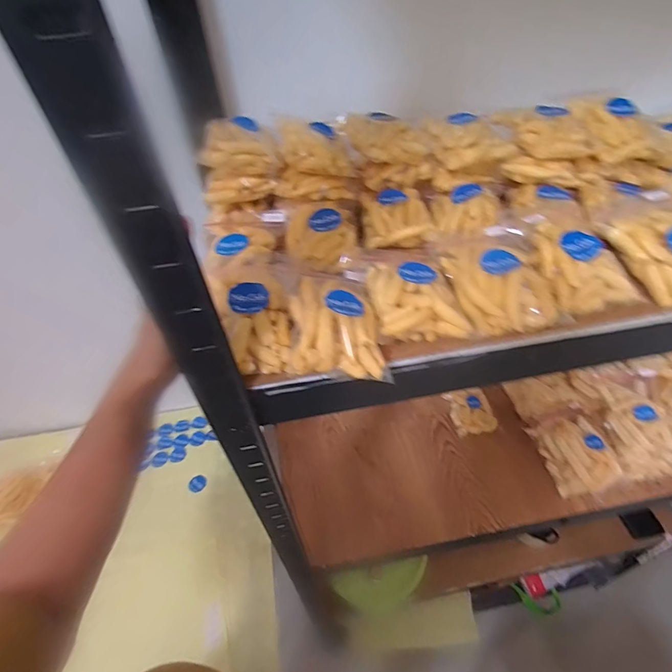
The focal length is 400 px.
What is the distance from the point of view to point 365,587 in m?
0.705

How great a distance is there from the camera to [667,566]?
1070mm

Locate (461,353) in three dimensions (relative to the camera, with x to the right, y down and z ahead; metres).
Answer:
(0.088, 0.012, 0.280)

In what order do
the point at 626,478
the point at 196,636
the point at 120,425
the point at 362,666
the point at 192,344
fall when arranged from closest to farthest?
the point at 192,344 < the point at 120,425 < the point at 196,636 < the point at 626,478 < the point at 362,666

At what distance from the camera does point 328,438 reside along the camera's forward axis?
2.333 ft

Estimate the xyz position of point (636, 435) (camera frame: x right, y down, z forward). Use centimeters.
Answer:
(43.4, 14.4, 57.1)

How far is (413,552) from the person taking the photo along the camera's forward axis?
1.959 ft

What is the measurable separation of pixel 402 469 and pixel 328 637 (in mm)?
741

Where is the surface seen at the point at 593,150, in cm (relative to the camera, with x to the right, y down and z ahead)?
(23.2, -16.7, 35.7)

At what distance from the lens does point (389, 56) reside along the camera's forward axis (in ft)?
1.518

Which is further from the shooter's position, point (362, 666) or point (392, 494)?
point (362, 666)

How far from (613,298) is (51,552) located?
0.486 m

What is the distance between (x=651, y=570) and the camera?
1.095 m

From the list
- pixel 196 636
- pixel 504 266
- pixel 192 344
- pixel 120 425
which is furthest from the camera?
pixel 196 636

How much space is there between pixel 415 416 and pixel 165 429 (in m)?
0.450

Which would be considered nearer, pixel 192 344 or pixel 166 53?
pixel 192 344

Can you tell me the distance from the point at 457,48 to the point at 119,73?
0.489m

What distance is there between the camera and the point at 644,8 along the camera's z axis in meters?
0.460

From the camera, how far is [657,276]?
29.5cm

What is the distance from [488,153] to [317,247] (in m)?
0.174

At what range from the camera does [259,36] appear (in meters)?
0.391

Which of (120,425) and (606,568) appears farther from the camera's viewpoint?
(606,568)

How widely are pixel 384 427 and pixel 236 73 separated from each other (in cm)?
57.7
